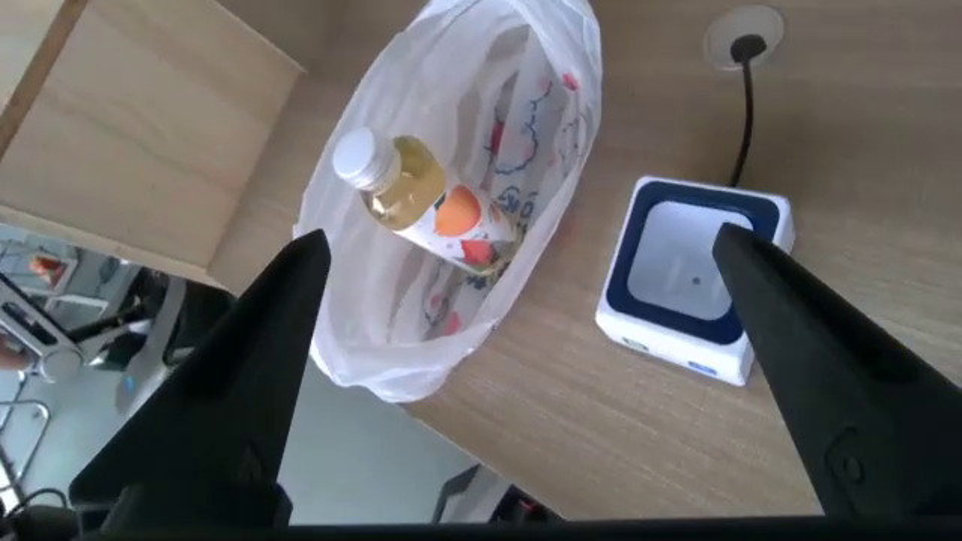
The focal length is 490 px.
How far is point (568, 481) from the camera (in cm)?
35.9
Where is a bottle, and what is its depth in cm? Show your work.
Pixel: (432, 209)
Endpoints: (397, 232), (447, 172)
Span in the image = √((447 - 397)² + (232 - 172)²) = 78 px
True span ≈ 5.5 cm
Distance from the camera = focal length × true span / span in the image = 490 × 5.5 / 78 = 34.6 cm
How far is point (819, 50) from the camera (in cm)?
37.1
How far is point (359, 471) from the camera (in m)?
1.394
